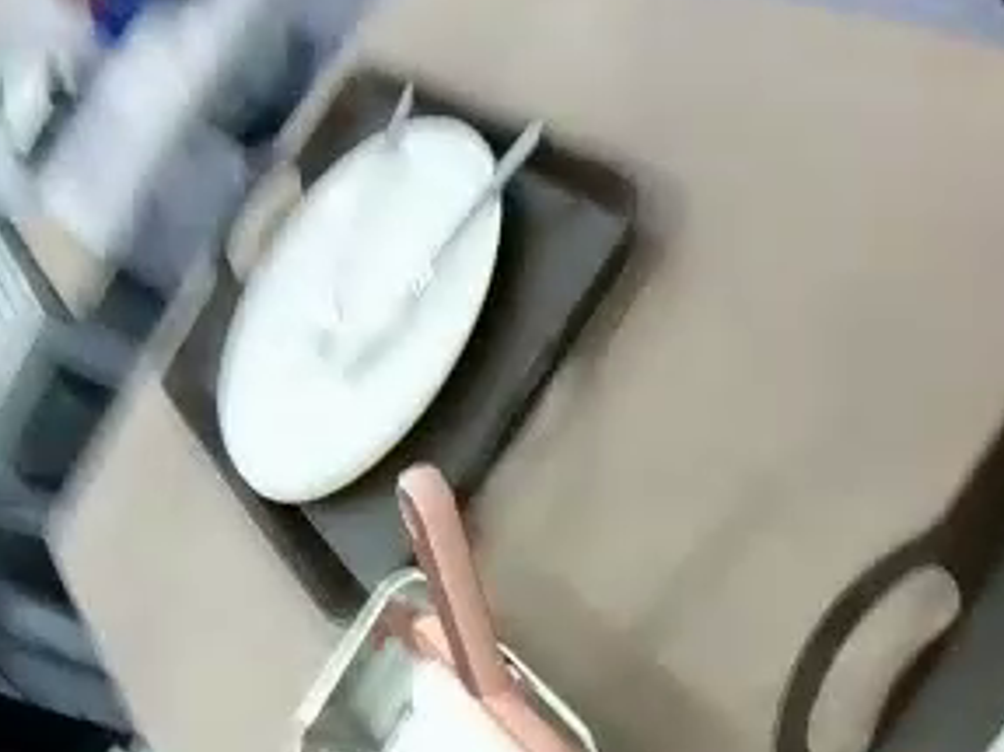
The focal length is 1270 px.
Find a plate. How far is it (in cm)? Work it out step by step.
Location: (302, 414)
Edges: (251, 485), (471, 127)
Apparent size = √((471 - 251)² + (485 - 127)²) = 420 px
Real size ≈ 26.6 cm
Depth = focal length × real size / apparent size = 1270 × 26.6 / 420 = 80.4 cm
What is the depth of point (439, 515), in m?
0.472
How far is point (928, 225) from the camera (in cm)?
52.8
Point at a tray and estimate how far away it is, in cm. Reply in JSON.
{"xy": [568, 211], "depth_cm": 70.0}
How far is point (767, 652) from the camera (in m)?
0.506
